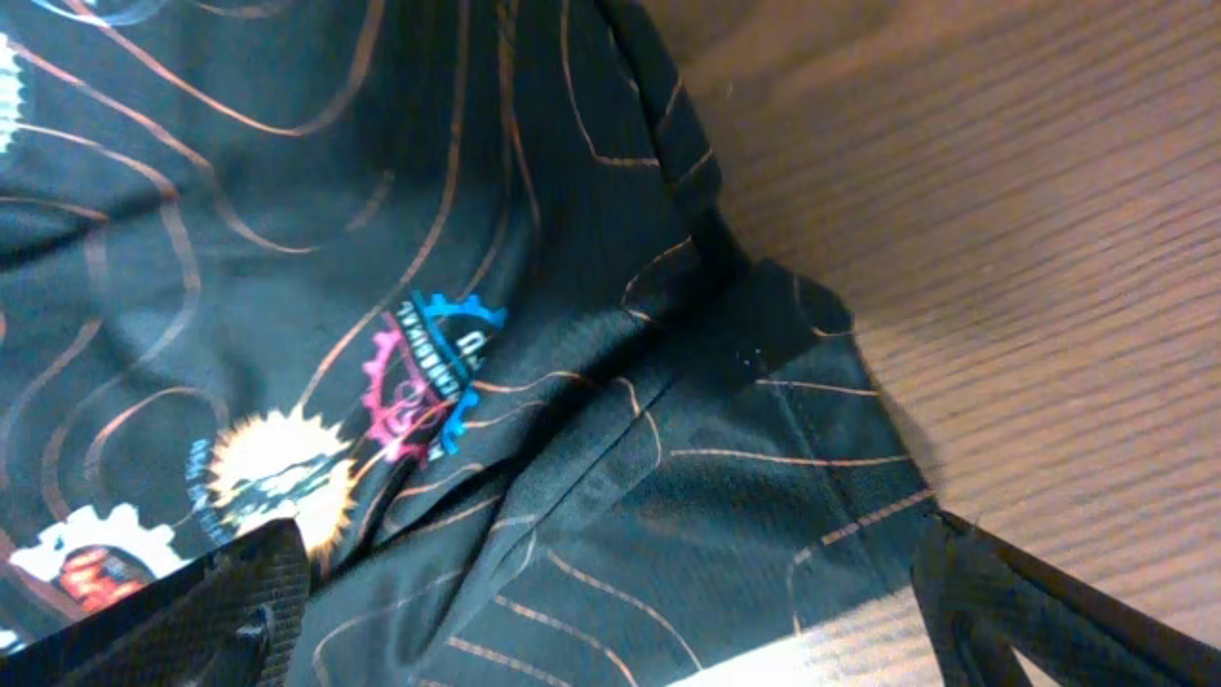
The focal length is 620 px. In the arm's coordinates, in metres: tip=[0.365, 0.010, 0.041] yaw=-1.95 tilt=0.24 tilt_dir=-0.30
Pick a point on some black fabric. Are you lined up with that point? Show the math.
Black fabric: pixel (395, 321)
Spot straight below the gripper: (608, 465)
Error right in the picture: about -0.049 m
Error up in the picture: about 0.030 m
Picture right, in the arm's axes = (cos(yaw), sin(yaw)) = (cos(-1.95), sin(-1.95)) = (-0.370, -0.929)
Picture up, in the arm's axes = (-sin(yaw), cos(yaw)) = (0.929, -0.370)
Move = error right * picture right + error up * picture up = -0.049 * (-0.370, -0.929) + 0.030 * (0.929, -0.370) = (0.046, 0.034) m
New position = tip + move = (0.365, 0.010) + (0.046, 0.034) = (0.411, 0.044) m
Length of the move = sqrt(0.046^2 + 0.034^2) = 0.057 m
Lined up (within 0.02 m)? 0.057 >= 0.02, so no
